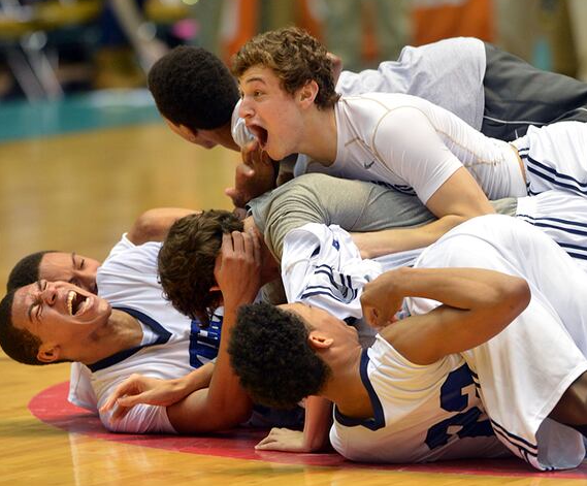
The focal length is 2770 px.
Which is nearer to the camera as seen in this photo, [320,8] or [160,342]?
[160,342]

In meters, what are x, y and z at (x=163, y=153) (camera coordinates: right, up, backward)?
(-1.20, 0.83, -25.61)

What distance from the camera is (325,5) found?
26.5 m

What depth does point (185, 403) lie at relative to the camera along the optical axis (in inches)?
360

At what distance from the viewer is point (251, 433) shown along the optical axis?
30.3ft

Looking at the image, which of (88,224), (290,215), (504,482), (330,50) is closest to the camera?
(504,482)

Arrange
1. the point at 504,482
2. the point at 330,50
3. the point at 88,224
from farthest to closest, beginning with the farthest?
the point at 330,50 → the point at 88,224 → the point at 504,482

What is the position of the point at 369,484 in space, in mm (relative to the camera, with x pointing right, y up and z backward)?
(205, -649, -7442)

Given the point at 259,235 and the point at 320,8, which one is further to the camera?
the point at 320,8

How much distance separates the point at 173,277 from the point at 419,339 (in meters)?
1.34

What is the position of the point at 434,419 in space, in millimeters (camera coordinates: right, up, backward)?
(395, -493, -7739)

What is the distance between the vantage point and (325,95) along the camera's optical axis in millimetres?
9203

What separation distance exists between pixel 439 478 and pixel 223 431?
1.86m

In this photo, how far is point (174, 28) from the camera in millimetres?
35310

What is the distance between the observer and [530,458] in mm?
7532

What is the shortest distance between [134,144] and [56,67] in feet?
30.5

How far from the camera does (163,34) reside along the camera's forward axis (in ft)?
117

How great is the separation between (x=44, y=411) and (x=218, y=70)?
1.55m

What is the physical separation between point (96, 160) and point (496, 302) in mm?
17782

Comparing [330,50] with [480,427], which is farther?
[330,50]

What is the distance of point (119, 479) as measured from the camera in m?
7.86

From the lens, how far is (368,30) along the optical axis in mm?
27891

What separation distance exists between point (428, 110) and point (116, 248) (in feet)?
6.86
